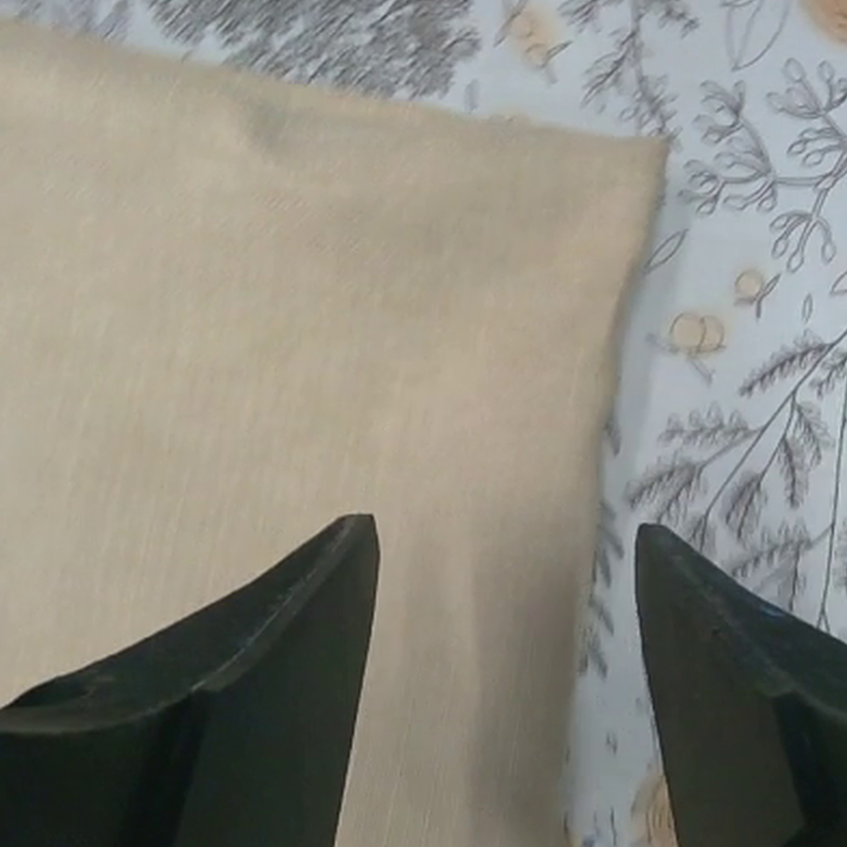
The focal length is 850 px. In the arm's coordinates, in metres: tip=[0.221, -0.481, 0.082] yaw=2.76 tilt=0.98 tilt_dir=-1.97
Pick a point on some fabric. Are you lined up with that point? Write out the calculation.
Fabric: pixel (169, 316)
Spot straight below the gripper: (500, 536)
Gap right in the picture ≈ -0.083 m
Gap up in the picture ≈ 0.054 m
Picture right, in the arm's axes = (cos(yaw), sin(yaw)) = (cos(2.76), sin(2.76)) = (-0.928, 0.372)
Picture up, in the arm's axes = (-sin(yaw), cos(yaw)) = (-0.372, -0.928)
Move = gap right · picture right + gap up · picture up = -0.083 · (-0.928, 0.372) + 0.054 · (-0.372, -0.928) = (0.057, -0.081) m
Target = tip + move = (0.221, -0.481) + (0.057, -0.081) = (0.278, -0.562) m
Distance to move = √(0.057² + (-0.081)²) = 0.099 m
Lined up (within 0.02 m)? 0.099 ≥ 0.02, so no
